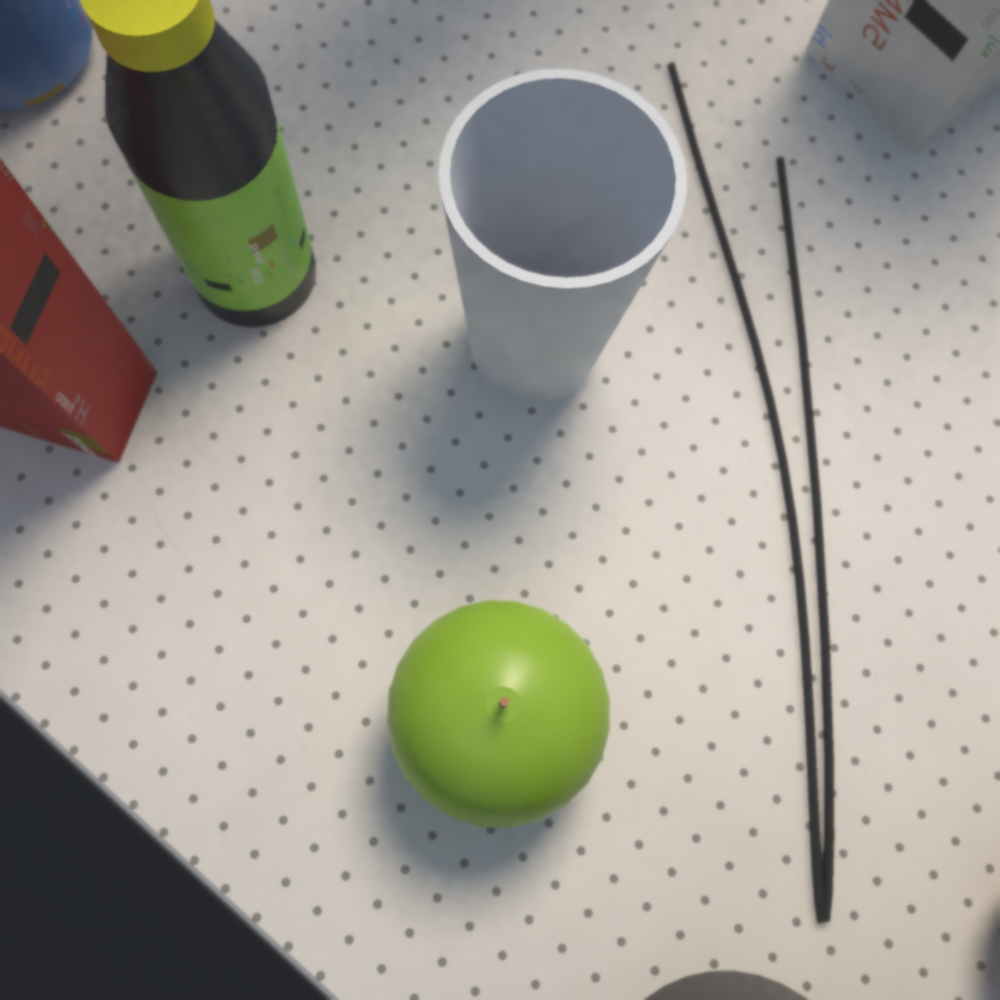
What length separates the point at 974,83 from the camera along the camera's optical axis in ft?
1.25

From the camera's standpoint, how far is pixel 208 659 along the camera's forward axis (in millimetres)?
352

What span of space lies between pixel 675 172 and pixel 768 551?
0.15 meters

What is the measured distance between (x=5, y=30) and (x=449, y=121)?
6.44 inches

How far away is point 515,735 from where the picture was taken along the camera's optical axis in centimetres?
28.8

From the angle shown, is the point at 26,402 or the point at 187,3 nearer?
the point at 187,3

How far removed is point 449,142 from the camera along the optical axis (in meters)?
0.28

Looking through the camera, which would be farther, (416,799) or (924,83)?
(924,83)

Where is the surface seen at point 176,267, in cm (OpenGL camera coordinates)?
(-12.3, 8.9, -39.0)

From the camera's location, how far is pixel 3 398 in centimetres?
32.4

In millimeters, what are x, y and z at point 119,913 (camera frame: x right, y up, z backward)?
(-424, -461, -1140)

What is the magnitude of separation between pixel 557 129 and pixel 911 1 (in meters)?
0.16

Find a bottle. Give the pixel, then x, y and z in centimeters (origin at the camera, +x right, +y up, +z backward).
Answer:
[206,155], at (-8.1, 9.6, -28.4)

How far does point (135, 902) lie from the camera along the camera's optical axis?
1143 millimetres

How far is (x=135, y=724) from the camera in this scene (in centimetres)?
34.5

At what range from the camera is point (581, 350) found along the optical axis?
1.077ft

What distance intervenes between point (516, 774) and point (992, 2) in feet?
0.98

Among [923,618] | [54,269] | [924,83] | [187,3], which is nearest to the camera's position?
[187,3]
